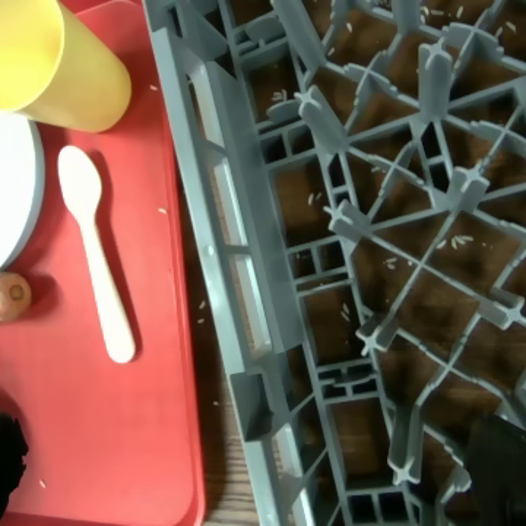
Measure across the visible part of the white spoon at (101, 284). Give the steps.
True span ≈ 15.8 cm
Edges: (73, 146), (118, 362)
Apparent span = √((118 − 73)² + (362 − 146)²) = 221 px
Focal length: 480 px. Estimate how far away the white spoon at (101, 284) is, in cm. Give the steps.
Depth = focal length × true span / apparent span = 480 × 15.8 / 221 = 34.3 cm
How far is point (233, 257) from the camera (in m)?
0.22
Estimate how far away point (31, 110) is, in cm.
27.8
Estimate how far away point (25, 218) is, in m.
0.34
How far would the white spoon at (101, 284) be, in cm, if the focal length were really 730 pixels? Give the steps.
Depth = focal length × true span / apparent span = 730 × 15.8 / 221 = 52.2 cm
